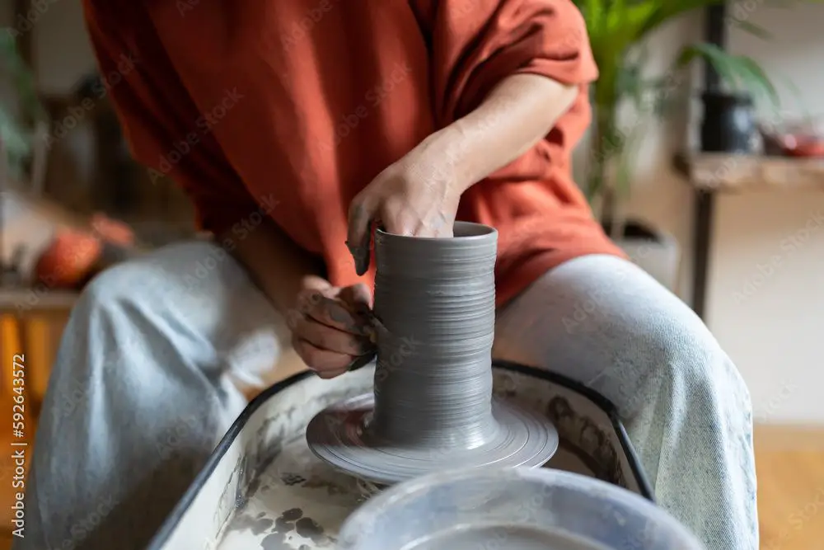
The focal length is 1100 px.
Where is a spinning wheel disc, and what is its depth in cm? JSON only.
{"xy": [410, 463], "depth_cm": 96.5}
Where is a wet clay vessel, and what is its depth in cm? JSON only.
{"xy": [433, 370], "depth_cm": 97.9}
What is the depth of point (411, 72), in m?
1.188
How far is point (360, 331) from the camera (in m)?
1.019
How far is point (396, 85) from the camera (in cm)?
118.6
